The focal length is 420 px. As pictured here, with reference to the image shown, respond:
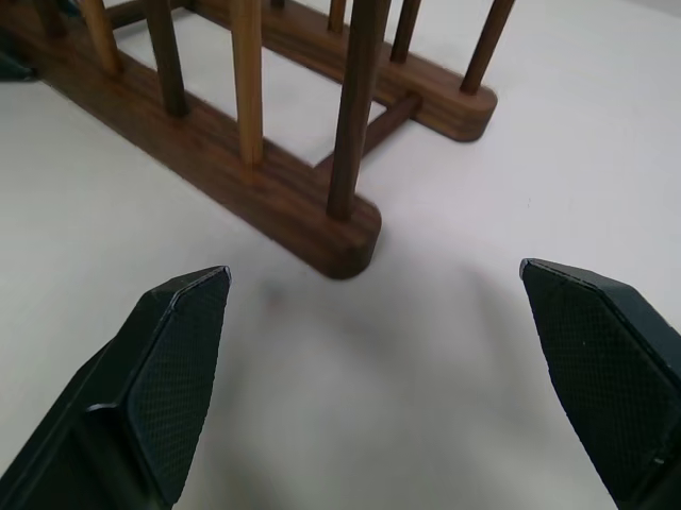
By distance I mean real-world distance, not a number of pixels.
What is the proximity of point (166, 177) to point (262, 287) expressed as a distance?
66 millimetres

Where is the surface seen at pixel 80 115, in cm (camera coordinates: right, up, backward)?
(-11.4, 6.3, -18.6)

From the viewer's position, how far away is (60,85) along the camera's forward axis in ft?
0.612

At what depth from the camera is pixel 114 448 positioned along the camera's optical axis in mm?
58

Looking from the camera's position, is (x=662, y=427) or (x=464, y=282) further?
(x=464, y=282)

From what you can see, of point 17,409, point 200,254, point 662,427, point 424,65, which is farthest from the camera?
point 424,65

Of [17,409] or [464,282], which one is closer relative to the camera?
[17,409]

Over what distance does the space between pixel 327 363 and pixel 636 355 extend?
7.9cm

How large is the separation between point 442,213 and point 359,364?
0.078 m

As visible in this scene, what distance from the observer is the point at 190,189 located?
0.165 m

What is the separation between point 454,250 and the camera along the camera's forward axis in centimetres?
15.8

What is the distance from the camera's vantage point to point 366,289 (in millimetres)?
144

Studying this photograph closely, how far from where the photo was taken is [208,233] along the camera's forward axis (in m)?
0.153

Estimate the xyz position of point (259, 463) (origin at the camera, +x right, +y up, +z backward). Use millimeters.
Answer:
(-19, -52, -103)

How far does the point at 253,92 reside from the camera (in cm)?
12.7

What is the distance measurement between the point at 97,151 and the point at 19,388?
0.336 ft

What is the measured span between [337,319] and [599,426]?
7.8 cm

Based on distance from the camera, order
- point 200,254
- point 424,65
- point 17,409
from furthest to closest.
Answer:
point 424,65 → point 200,254 → point 17,409

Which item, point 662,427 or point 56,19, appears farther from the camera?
point 56,19

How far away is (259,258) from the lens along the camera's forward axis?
0.484 ft

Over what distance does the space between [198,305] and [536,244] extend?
5.32 inches

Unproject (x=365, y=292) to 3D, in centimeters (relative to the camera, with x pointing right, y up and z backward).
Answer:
(1.0, -1.3, -14.3)

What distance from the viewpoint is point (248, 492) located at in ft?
0.324
